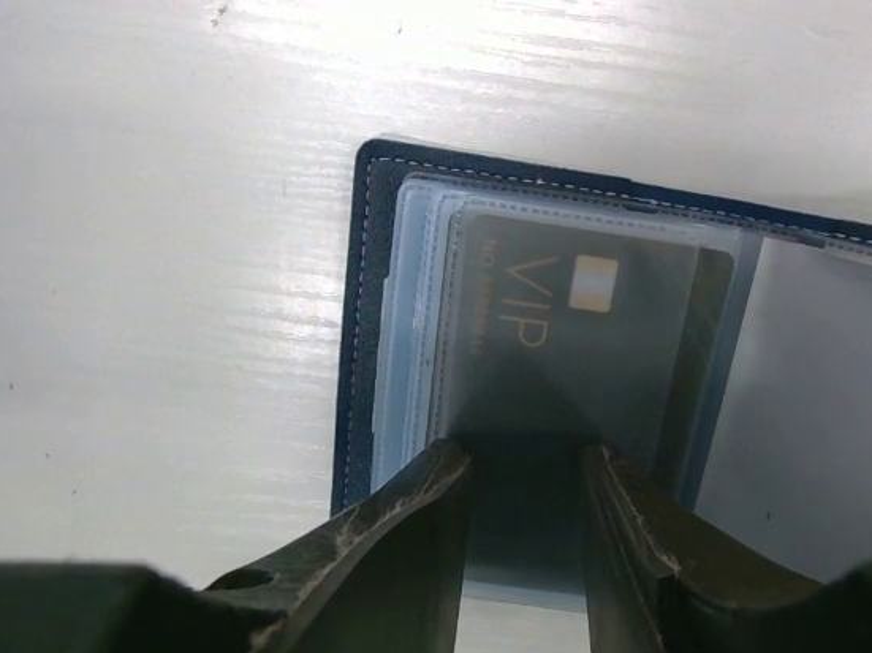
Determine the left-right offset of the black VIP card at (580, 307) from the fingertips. About 1.2 centimeters to the right, I think.
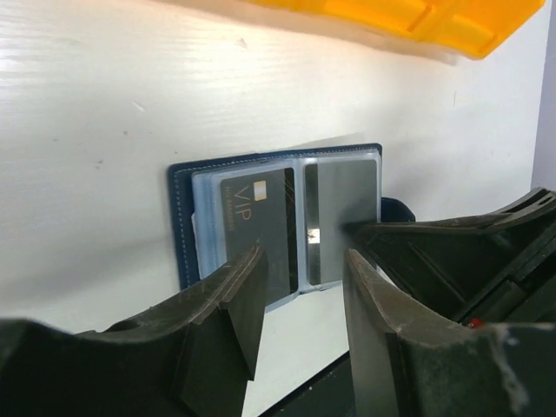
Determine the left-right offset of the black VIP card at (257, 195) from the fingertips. About 2.9 centimeters to the left, I think.
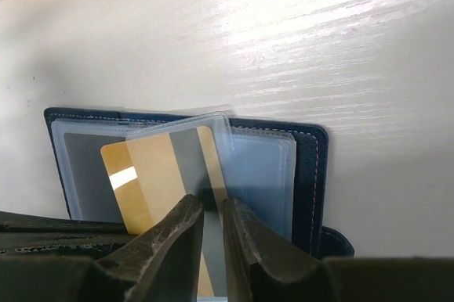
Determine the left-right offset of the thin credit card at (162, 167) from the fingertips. About 2.4 centimeters to the left, I think.
